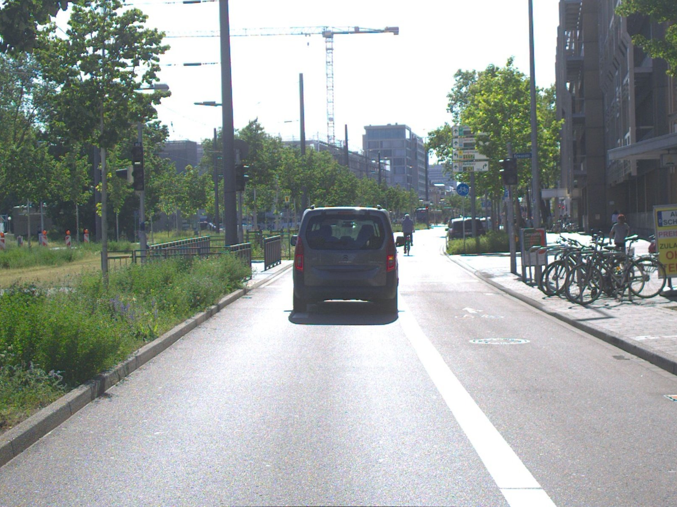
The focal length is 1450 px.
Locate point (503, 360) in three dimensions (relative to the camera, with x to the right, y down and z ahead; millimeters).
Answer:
(1850, 1198, 16305)

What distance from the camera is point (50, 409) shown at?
11131mm

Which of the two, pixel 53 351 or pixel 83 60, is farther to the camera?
pixel 83 60

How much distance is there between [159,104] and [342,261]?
3976 millimetres

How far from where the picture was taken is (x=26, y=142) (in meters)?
66.3

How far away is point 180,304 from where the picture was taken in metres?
22.2

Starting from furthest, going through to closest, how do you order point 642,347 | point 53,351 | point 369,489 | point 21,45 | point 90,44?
point 90,44
point 642,347
point 21,45
point 53,351
point 369,489

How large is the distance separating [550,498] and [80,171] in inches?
2786

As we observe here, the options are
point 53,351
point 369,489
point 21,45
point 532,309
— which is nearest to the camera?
point 369,489

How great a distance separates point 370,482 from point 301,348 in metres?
8.79

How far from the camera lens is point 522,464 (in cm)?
933

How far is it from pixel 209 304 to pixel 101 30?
4674mm

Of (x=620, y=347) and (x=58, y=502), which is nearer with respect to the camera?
(x=58, y=502)

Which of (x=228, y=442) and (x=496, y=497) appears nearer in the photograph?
(x=496, y=497)

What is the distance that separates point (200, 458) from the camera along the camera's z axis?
9.54 metres

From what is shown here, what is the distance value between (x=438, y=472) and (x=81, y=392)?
4111mm

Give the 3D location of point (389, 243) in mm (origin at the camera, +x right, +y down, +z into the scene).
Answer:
(840, -171, 23833)

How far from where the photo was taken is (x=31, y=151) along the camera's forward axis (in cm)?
6615

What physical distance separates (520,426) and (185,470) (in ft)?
10.3

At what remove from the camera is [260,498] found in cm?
810

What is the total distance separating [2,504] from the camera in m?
7.83

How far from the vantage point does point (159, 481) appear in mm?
8719

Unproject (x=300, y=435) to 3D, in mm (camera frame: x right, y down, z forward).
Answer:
(-276, 1305, 10449)
